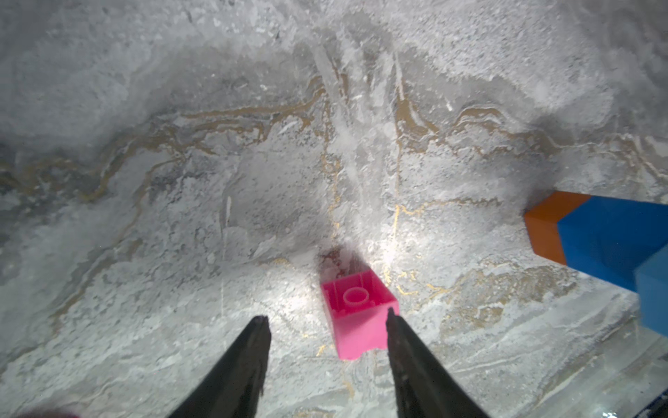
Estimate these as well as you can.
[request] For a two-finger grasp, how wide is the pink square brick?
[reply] Approximately 32 mm.
